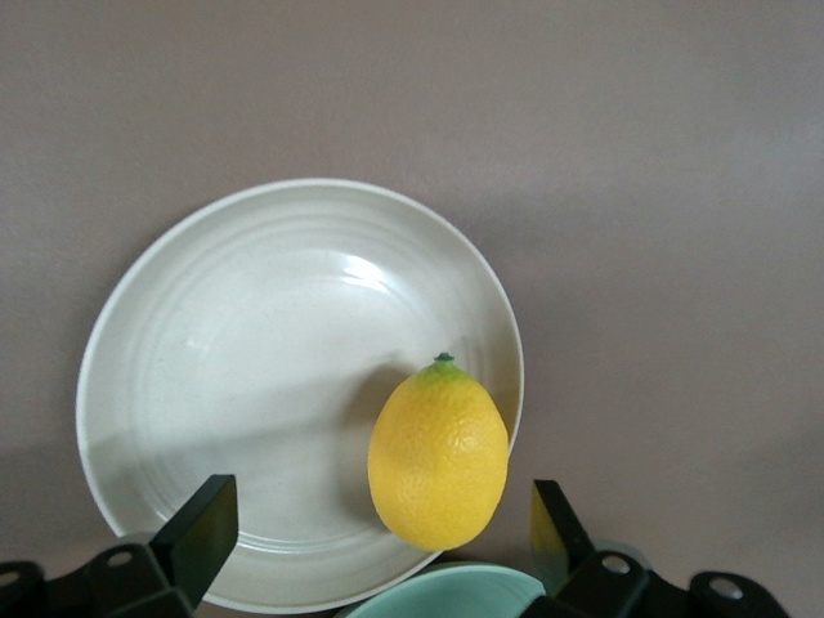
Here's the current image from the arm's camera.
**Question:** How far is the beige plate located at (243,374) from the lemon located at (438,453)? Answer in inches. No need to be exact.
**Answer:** Close to 4 inches.

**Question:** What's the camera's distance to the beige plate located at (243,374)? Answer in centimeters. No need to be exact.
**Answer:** Roughly 23 centimeters.

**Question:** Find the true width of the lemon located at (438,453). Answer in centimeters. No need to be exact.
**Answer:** I'd say 7 centimeters.

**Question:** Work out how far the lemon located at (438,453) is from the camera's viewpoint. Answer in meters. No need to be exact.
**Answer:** It's 0.20 meters away.

